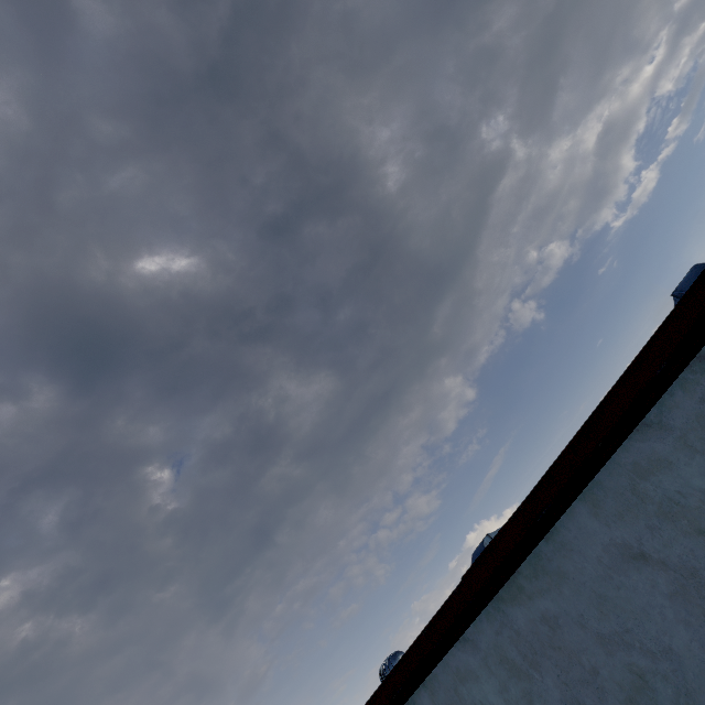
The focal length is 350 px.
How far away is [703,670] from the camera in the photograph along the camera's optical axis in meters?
2.23

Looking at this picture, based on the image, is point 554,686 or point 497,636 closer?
point 554,686

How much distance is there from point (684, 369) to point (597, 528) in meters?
1.32

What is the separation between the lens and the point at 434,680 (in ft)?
11.3

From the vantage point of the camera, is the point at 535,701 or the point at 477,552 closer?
the point at 535,701

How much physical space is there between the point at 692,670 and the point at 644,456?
132 centimetres

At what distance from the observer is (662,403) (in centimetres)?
251

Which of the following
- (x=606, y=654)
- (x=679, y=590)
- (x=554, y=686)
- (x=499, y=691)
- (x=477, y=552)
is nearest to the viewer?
(x=679, y=590)

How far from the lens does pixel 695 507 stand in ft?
7.67

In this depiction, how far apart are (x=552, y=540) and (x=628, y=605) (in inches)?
22.2

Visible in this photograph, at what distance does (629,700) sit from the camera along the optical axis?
96.5 inches

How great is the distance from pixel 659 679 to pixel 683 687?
0.12m

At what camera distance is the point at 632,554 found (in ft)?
8.29

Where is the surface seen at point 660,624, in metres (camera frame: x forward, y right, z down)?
(2.39, 2.09, 1.84)

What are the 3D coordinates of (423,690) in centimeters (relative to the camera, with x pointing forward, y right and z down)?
(350, 71, 335)

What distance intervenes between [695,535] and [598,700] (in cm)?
142

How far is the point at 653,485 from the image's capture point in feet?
8.18

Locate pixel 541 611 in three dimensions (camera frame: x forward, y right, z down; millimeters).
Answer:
(2877, 1542, 2117)

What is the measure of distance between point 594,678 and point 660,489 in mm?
1491

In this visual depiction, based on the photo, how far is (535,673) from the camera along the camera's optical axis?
2.85 m

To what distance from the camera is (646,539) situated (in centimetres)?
249

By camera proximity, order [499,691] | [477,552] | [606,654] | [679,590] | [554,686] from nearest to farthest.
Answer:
[679,590] < [606,654] < [554,686] < [499,691] < [477,552]

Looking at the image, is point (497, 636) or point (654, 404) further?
point (497, 636)
